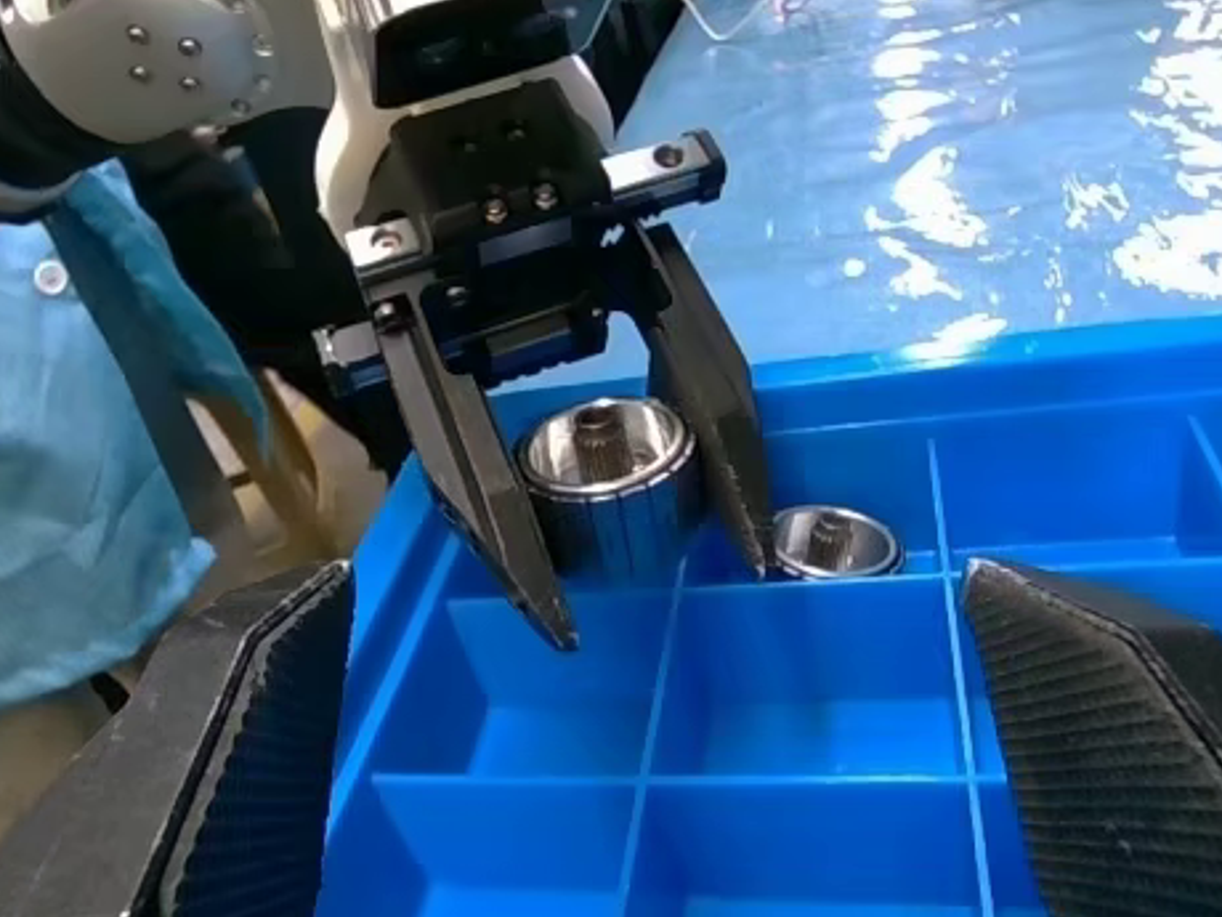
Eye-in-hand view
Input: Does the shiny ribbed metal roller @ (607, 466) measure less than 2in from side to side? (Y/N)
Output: Y.
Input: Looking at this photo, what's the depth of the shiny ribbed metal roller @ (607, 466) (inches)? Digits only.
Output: 7.8
